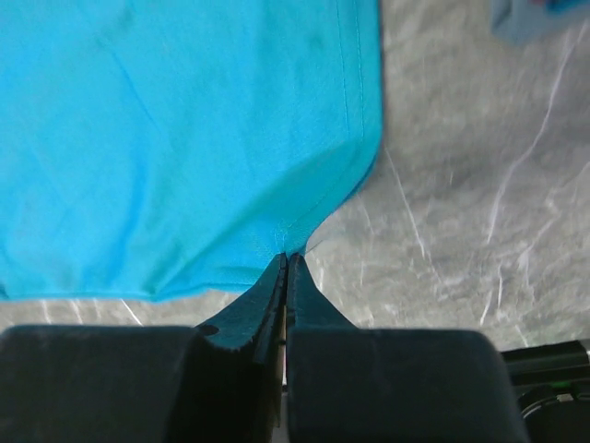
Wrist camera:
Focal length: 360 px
Given the spot at column 179, row 209 and the spot at column 195, row 333, the farther one from the lens is the spot at column 179, row 209.
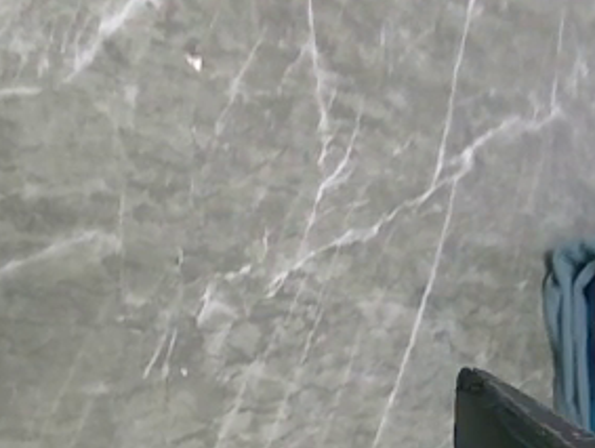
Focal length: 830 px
Given the spot at column 339, row 181 and the spot at column 76, row 236, the farther one from the lens is the spot at column 339, row 181.
